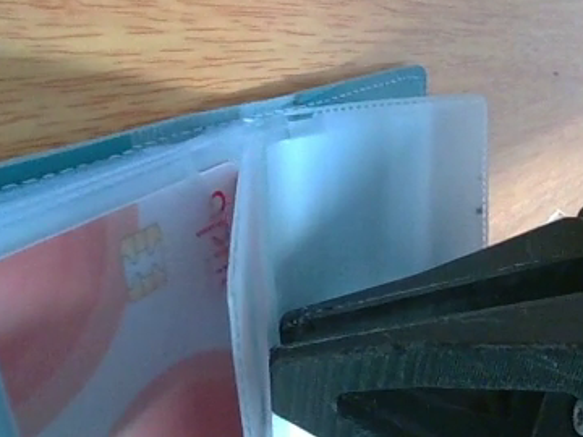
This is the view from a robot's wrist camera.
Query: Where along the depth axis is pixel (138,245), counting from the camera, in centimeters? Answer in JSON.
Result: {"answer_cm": 10.3}
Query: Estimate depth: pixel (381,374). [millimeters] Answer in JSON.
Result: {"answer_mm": 122}
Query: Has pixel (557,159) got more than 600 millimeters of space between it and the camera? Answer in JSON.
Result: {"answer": false}
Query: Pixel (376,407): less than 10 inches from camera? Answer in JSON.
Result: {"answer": true}
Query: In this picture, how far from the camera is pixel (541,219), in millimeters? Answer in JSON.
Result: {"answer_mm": 297}
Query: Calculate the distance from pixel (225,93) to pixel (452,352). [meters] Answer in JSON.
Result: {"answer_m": 0.067}
